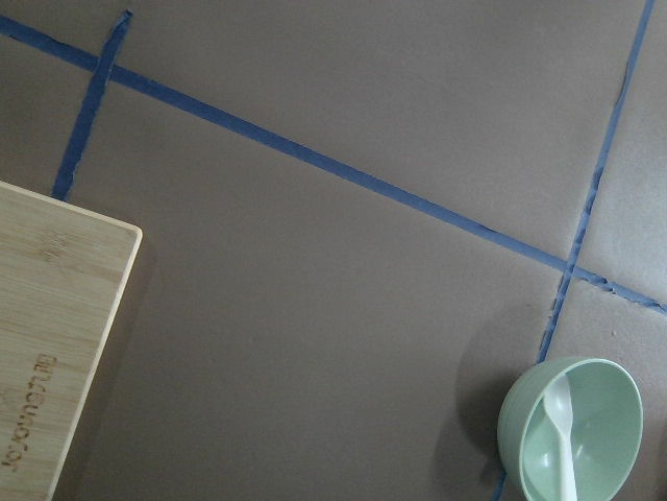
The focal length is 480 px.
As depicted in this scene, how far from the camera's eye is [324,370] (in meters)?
0.356

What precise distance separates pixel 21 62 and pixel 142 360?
7.41 inches

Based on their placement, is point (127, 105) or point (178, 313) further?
point (178, 313)

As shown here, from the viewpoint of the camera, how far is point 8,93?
10.70 inches

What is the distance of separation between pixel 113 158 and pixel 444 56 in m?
0.249

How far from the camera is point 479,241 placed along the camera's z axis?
0.396 m

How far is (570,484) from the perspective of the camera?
0.399 meters

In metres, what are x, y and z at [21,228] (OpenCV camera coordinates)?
(-0.177, -0.014, 0.273)

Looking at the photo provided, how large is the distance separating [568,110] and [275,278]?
0.293 meters

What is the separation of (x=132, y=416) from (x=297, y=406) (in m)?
0.110

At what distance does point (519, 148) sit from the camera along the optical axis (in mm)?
404

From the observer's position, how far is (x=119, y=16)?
289 millimetres

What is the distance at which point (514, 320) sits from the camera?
41.5 cm

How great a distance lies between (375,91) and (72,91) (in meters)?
0.197

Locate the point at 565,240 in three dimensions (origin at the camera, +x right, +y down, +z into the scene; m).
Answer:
(0.205, -0.011, 0.430)

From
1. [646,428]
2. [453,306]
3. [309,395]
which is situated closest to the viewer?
[309,395]

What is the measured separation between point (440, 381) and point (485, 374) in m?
0.044

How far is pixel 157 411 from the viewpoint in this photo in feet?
1.035

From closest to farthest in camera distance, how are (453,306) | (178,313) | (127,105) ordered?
(127,105) → (178,313) → (453,306)

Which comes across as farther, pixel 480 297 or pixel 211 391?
pixel 480 297

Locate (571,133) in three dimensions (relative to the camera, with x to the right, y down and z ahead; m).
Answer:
(0.207, -0.105, 0.422)

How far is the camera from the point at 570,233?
431 millimetres

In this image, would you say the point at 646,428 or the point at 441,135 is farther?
the point at 646,428
